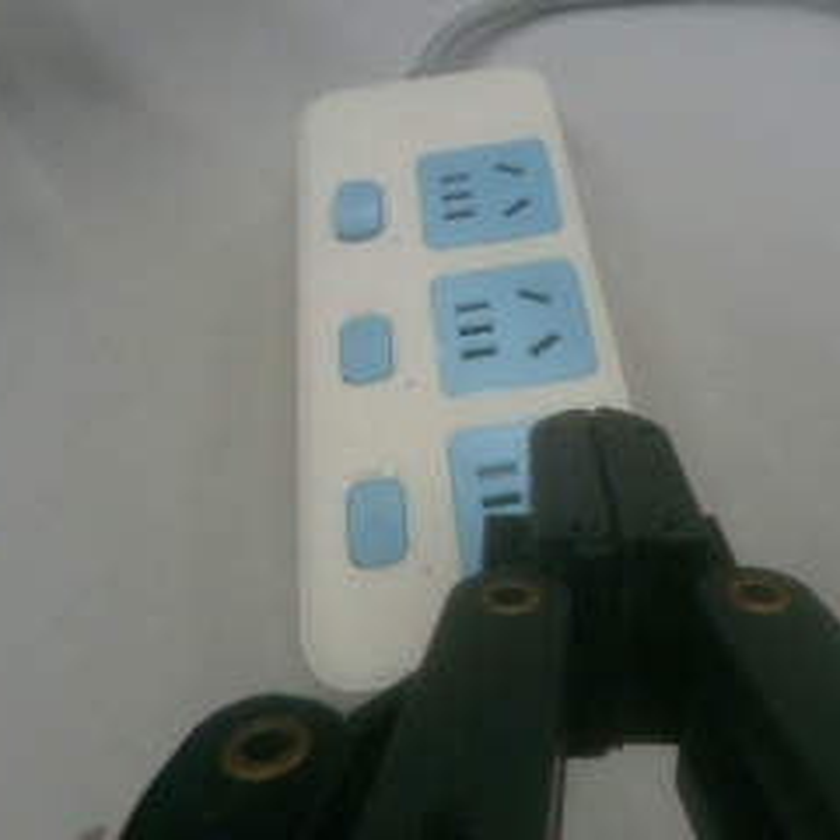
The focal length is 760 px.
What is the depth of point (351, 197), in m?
0.191
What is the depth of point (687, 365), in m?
0.199
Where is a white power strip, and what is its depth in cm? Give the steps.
Location: (456, 334)
Edge pixels: (298, 381), (620, 376)
Apparent size = sqrt((620 - 298)^2 + (381 - 376)^2) = 322 px
True size ≈ 7.1 cm
Distance = focal length * true size / apparent size = 760 * 7.1 / 322 = 16.8 cm
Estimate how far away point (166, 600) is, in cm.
17.6
